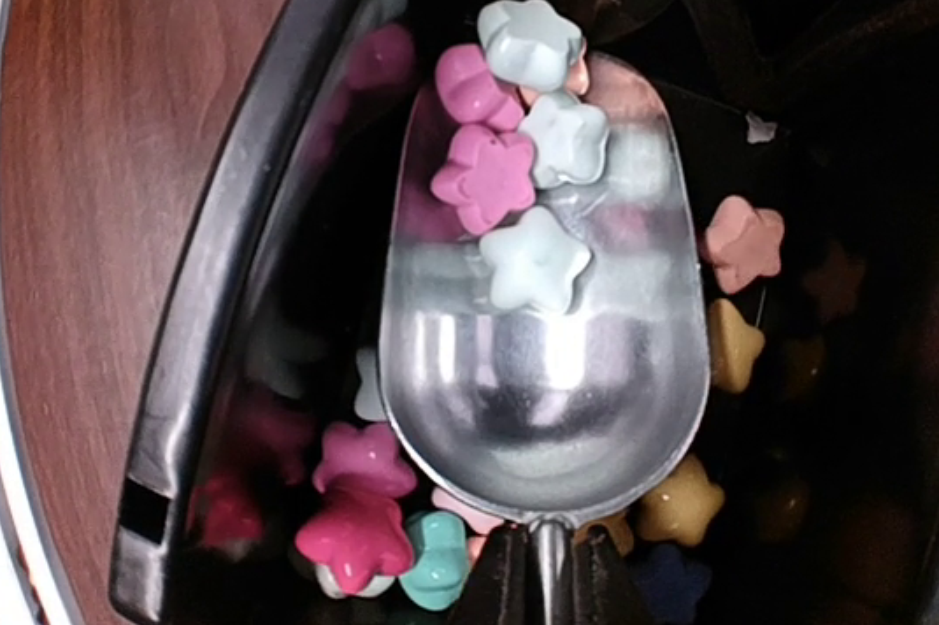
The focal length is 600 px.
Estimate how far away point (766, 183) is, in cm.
15.5
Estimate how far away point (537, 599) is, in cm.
6.9
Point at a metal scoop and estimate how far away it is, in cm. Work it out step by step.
Pixel: (550, 418)
Edges: (382, 378), (706, 340)
Size in pixels = sqrt((706 - 382)**2 + (378 - 340)**2) = 326 px
Actual size ~ 5.7 cm
Distance from the camera = focal length * actual size / size in pixels = 600 * 5.7 / 326 = 10.5 cm
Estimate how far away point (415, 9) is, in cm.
9.9
